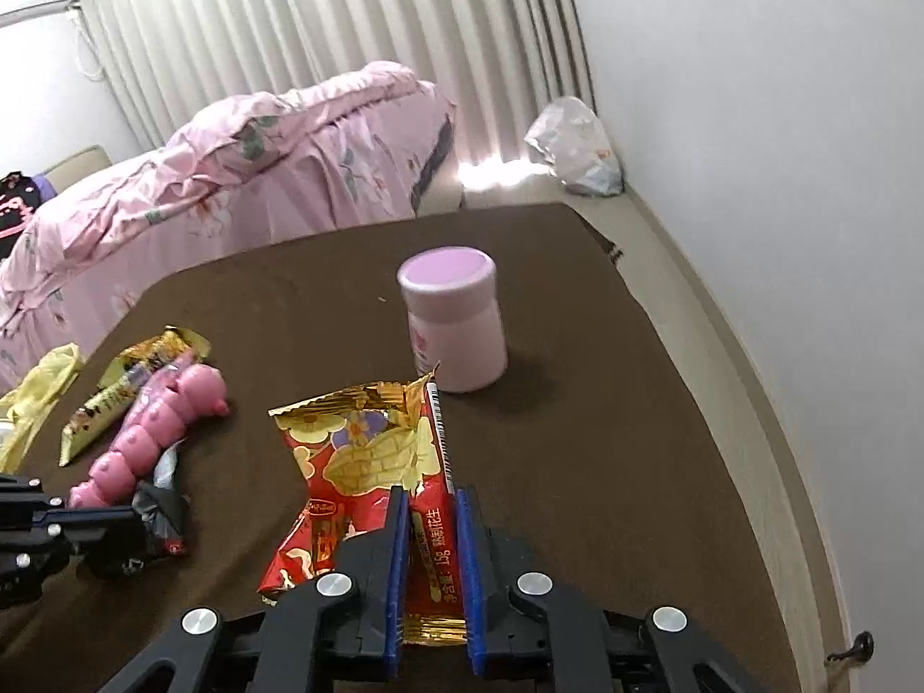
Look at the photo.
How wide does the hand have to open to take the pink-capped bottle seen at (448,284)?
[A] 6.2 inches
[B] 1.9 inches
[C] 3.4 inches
[B] 1.9 inches
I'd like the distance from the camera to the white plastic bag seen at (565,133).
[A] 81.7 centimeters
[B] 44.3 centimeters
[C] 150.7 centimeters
[C] 150.7 centimeters
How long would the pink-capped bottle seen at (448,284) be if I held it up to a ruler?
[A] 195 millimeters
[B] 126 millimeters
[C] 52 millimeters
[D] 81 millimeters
[D] 81 millimeters
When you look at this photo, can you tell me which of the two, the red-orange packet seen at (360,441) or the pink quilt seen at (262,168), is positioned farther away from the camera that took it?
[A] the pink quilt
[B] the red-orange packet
[A] the pink quilt
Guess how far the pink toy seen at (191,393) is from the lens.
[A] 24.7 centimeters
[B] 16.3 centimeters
[A] 24.7 centimeters
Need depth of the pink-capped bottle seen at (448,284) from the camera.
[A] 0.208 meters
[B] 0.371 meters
[A] 0.208 meters
